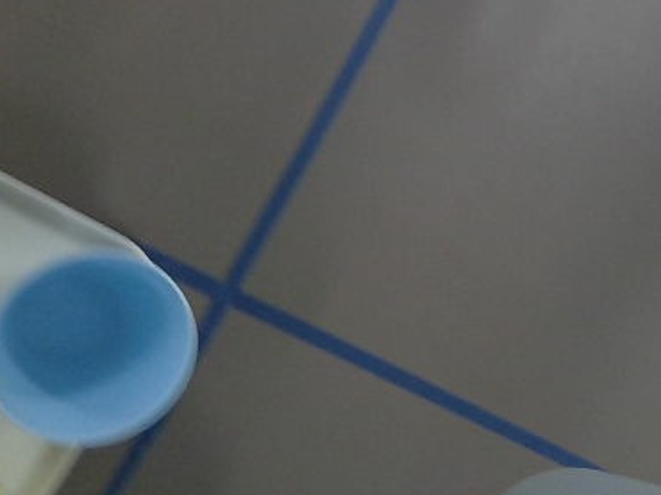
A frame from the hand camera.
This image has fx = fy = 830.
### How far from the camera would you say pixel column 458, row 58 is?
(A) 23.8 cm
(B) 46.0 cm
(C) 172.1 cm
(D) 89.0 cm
B

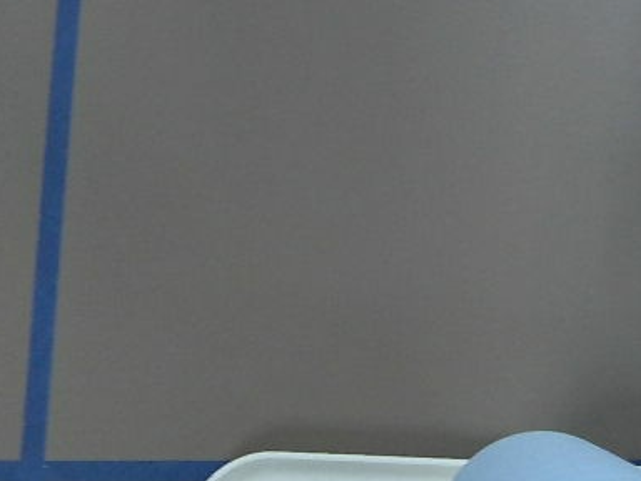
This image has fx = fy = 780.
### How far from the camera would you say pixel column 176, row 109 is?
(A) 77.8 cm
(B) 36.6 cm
B

